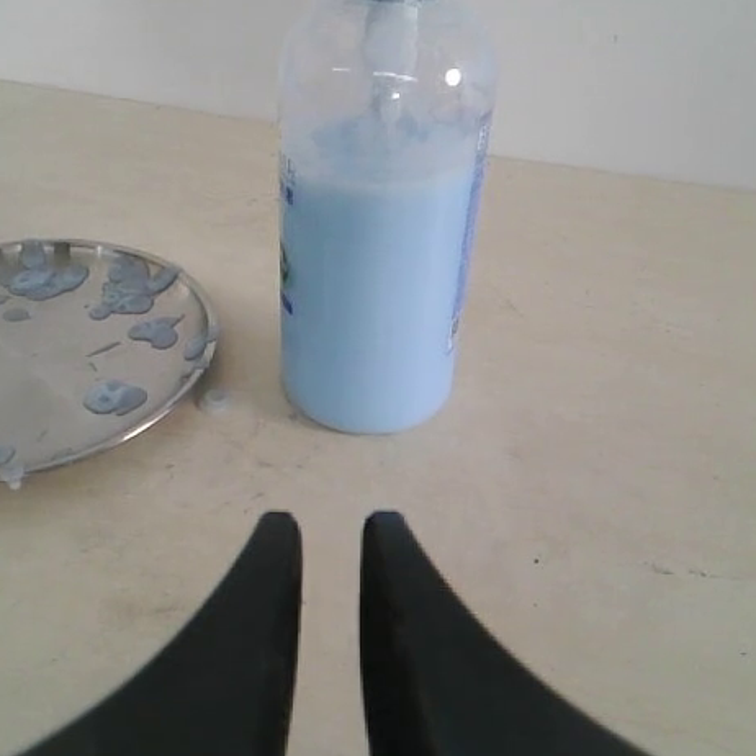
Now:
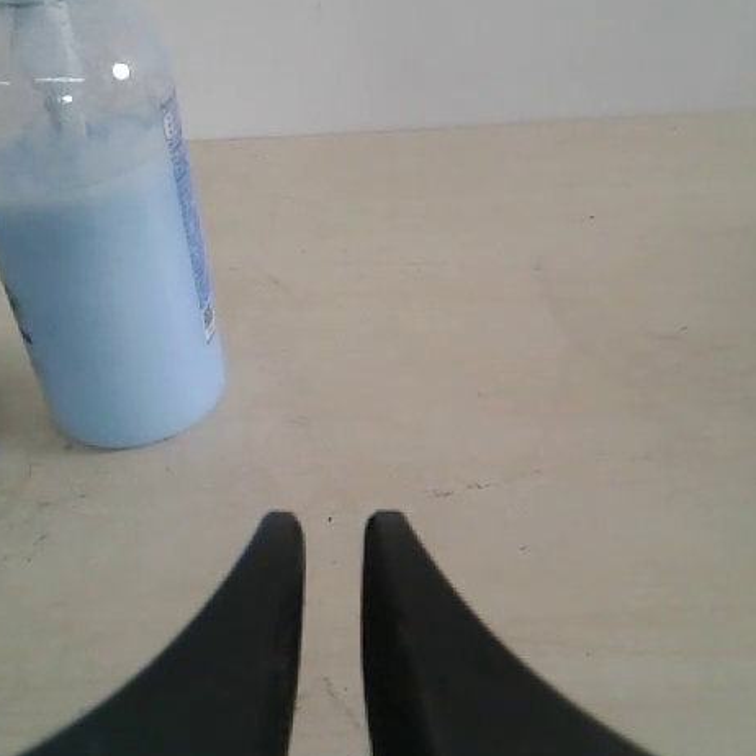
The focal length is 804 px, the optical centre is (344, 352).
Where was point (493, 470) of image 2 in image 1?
[721, 561]
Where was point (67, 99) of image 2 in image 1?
[395, 95]
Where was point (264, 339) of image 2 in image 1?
[493, 361]
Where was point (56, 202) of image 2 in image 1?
[360, 189]
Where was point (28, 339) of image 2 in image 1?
[289, 309]
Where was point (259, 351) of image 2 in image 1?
[487, 371]
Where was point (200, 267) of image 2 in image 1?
[463, 278]
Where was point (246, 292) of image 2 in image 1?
[482, 309]
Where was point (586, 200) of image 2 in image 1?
out of view
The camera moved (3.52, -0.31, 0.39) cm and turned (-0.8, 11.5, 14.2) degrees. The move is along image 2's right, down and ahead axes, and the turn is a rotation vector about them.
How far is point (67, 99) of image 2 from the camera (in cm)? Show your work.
Same point in image 1: (395, 95)
Lens distortion: small
Without the rotation = (395, 95) rotated by (0.8, -11.5, -14.2) degrees = (167, 94)
Disparity in x = 167 - 67 = 100 px
Pixels from centre = 167 - 344 = -177 px
Depth = (focal length * move right - pixels from centre * move ahead) / disparity = (804 * 3.52 - (-177) * 0.39) / 100 = (2830.08 - (-69.03)) / 100 = 2899.11 / 100 = 29.0 cm
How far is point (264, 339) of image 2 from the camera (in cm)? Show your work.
Same point in image 1: (493, 361)
Lens distortion: small
Without the rotation = (493, 361) rotated by (0.8, -11.5, -14.2) degrees = (328, 333)
Disparity in x = 328 - 264 = 64 px
Pixels from centre = 328 - 344 = -16 px
Depth = (focal length * move right - pixels from centre * move ahead) / disparity = (804 * 3.52 - (-16) * 0.39) / 64 = (2830.08 - (-6.24)) / 64 = 2836.32 / 64 = 44.3 cm
